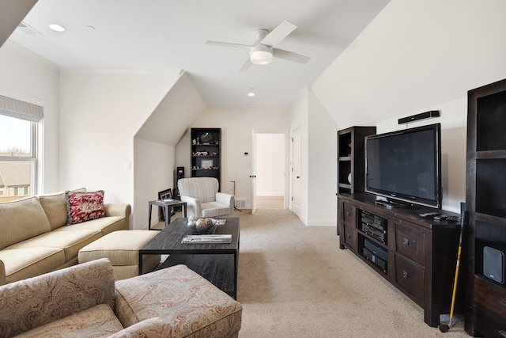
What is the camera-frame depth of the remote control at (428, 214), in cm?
182.4
